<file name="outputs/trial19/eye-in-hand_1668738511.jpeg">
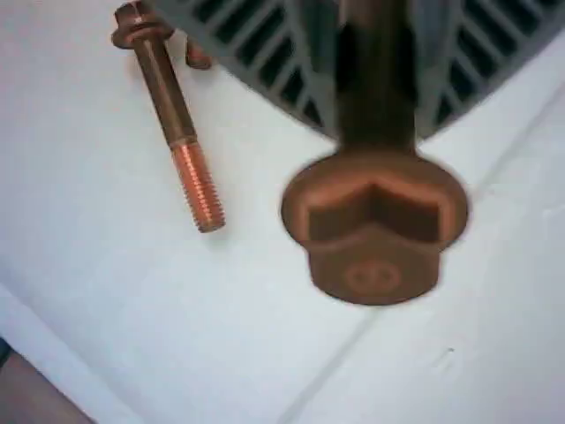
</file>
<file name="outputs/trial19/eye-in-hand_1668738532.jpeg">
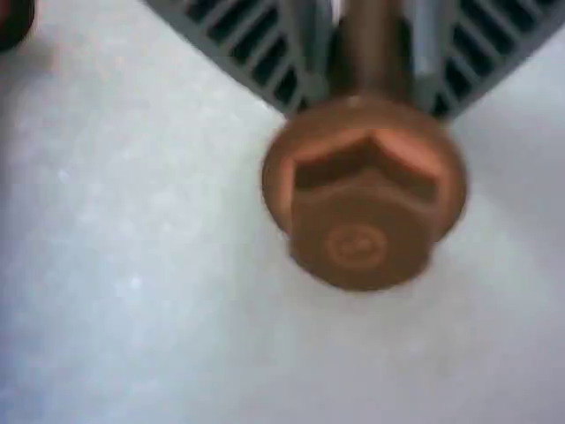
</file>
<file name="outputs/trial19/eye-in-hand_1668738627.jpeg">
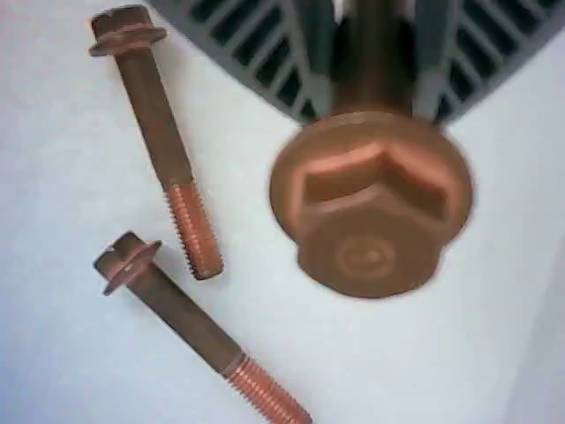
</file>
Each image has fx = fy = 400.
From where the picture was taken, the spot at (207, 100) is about 26.8 cm away.
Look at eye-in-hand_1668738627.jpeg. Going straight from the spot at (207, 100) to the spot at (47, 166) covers 11.4 cm.
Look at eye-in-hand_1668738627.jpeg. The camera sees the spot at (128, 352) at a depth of 24.3 cm.
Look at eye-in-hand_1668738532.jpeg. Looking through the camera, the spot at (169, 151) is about 11.9 cm away.
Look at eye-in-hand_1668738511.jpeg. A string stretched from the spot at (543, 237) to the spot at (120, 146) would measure 30.2 cm.
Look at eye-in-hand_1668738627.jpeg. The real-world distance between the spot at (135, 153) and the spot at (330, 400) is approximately 19.7 cm.
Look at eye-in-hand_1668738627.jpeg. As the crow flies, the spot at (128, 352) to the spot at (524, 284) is 24.2 cm.
